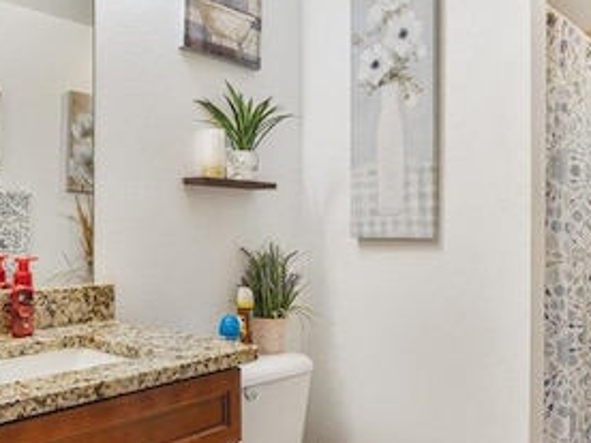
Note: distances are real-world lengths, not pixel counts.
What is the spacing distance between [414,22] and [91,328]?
138cm

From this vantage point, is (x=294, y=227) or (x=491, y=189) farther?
(x=294, y=227)

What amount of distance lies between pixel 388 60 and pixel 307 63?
364 mm

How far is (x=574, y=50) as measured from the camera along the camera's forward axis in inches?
88.0

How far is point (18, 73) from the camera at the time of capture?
4.90ft

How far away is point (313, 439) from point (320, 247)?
727 mm

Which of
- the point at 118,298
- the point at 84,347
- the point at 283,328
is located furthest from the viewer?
the point at 283,328

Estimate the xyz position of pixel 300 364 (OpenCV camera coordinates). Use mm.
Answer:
(13, 448, 1897)

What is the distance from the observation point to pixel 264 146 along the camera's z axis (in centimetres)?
215

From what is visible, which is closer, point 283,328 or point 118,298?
point 118,298

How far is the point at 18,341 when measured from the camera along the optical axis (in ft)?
4.36

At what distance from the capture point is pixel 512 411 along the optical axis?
1822 mm

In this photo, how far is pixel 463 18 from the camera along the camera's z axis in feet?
6.35

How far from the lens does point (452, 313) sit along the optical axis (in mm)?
1952

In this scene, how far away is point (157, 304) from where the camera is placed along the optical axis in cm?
179

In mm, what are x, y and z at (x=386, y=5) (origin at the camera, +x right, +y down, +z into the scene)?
(301, -726, 2076)

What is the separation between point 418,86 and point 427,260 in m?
0.56

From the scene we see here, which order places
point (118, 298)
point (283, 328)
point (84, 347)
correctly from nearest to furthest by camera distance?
point (84, 347) < point (118, 298) < point (283, 328)

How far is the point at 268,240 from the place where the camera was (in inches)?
85.9

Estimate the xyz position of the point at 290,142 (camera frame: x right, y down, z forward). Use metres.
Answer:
(-0.02, -0.29, 2.28)

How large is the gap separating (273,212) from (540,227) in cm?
88

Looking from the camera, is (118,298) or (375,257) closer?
(118,298)

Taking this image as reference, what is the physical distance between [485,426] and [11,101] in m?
1.63
